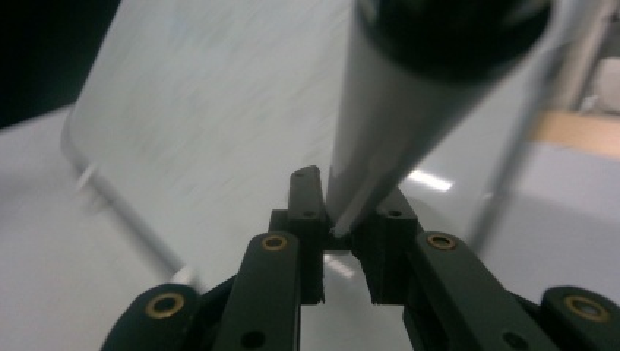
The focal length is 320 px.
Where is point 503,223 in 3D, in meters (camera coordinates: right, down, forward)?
(0.126, 0.030, 0.204)

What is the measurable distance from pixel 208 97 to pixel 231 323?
0.175m

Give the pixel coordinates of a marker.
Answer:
[394, 125]

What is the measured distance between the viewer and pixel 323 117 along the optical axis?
145 millimetres

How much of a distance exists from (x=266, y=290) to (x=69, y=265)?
24.9cm

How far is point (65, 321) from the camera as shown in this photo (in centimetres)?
19.7

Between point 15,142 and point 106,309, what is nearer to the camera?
point 106,309

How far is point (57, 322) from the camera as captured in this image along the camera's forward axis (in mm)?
197

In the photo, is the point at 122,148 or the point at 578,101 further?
the point at 578,101

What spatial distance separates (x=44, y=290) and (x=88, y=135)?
14.3 centimetres

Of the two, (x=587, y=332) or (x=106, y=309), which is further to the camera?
(x=106, y=309)

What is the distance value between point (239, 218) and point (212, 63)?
11.0 centimetres

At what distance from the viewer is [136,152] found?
0.235 m

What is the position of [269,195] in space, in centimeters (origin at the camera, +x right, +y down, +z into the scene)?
(-1.9, 0.9, 15.2)

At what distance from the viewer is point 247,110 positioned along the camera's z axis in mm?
176

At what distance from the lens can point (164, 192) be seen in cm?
20.2

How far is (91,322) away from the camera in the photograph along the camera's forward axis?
19.3 centimetres

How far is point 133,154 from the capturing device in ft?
0.779
